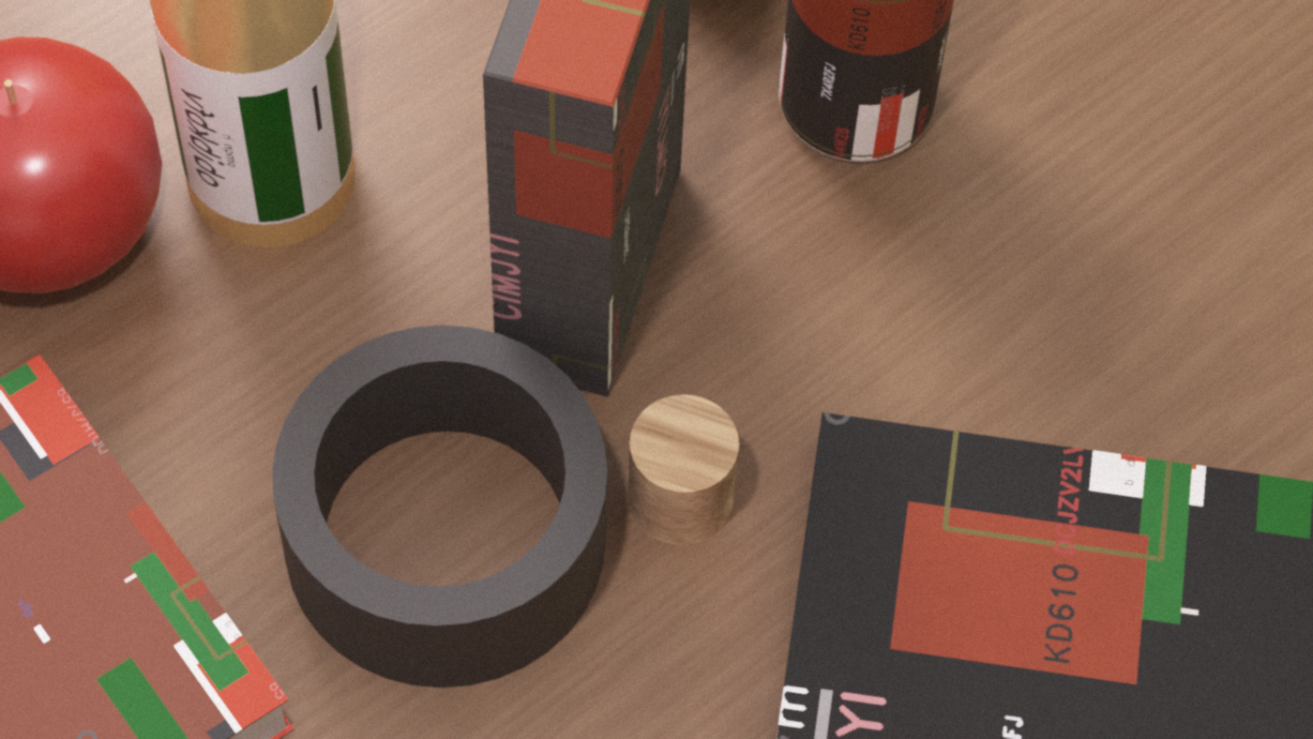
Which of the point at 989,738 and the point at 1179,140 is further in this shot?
the point at 1179,140

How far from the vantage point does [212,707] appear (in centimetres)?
96.3

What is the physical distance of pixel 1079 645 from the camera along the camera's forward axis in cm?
99.0

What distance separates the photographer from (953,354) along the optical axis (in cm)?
105.4

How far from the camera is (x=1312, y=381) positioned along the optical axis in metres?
1.052

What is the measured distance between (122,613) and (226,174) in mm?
148

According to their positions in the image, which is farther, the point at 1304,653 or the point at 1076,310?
the point at 1076,310

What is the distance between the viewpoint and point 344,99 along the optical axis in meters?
1.033

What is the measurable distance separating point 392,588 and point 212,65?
167 mm

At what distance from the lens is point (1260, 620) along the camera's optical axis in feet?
3.264

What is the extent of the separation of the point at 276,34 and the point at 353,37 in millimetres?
146

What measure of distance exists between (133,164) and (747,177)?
207 millimetres

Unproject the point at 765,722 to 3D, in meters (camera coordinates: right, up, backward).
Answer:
(0.034, -0.109, -0.991)

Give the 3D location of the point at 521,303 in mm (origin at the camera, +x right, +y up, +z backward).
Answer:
(-42, 21, -1003)

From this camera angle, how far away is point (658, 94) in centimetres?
97.8

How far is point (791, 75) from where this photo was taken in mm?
1065

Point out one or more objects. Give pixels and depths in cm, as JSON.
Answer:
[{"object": "box", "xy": [581, 170], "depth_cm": 92.4}]
